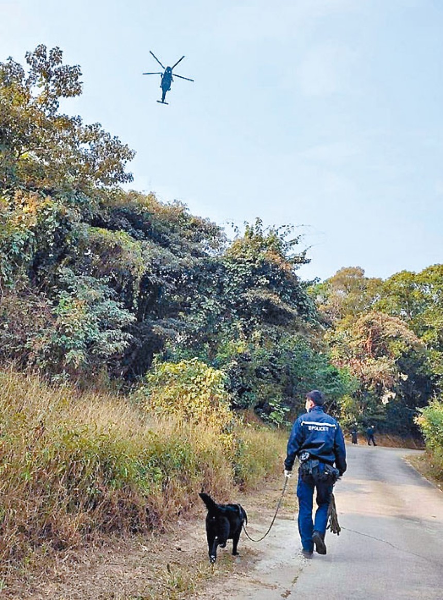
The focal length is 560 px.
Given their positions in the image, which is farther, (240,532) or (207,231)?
(207,231)

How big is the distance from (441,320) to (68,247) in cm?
3190

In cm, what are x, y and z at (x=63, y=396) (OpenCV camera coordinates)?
(-221, 134, 783)

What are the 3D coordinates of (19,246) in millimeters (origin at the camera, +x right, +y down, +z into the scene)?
(-3754, -990, 10414)

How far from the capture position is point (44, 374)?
423 inches

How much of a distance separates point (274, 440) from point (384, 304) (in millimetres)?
28347

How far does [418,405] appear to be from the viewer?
40.1 metres

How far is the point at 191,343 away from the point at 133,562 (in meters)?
10.8

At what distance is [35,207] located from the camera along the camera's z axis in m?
10.6

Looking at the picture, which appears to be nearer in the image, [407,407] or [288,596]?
[288,596]

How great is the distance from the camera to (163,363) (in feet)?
44.3

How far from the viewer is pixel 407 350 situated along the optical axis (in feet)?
123

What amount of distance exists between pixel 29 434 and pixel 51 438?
0.24 meters

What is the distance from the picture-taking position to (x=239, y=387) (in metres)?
17.0

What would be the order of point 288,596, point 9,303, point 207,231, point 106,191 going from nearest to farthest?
1. point 288,596
2. point 9,303
3. point 106,191
4. point 207,231

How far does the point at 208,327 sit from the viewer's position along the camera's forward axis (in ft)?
53.2

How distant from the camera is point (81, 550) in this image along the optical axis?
5.29 m

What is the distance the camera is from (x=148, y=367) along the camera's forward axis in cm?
1532

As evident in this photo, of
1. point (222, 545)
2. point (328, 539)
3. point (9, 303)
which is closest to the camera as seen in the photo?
point (222, 545)

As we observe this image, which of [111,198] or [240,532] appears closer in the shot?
[240,532]

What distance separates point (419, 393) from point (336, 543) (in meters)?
35.1

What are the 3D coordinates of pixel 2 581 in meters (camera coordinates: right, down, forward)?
(-1.65, 2.12, 4.22)

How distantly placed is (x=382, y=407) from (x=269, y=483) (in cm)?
2829
